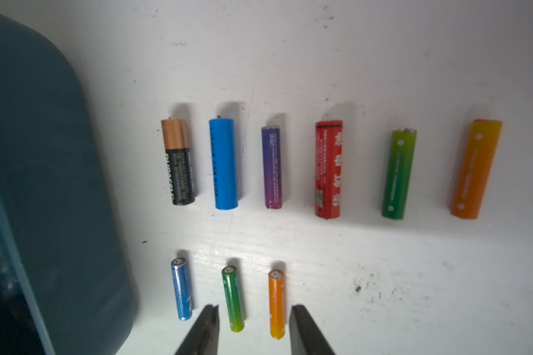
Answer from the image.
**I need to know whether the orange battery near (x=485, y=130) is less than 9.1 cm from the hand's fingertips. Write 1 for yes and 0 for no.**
0

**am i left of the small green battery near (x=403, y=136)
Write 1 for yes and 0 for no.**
1

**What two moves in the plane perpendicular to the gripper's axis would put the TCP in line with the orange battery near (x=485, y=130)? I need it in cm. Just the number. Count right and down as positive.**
10.5, -6.8

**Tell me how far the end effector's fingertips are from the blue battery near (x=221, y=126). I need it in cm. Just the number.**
8.9

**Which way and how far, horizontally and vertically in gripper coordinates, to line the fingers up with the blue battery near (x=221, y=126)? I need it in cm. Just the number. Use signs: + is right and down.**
-1.6, -6.6

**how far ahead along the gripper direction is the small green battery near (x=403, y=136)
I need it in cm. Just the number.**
4.3

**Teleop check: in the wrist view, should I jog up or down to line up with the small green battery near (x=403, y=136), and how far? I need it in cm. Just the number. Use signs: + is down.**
-6.4

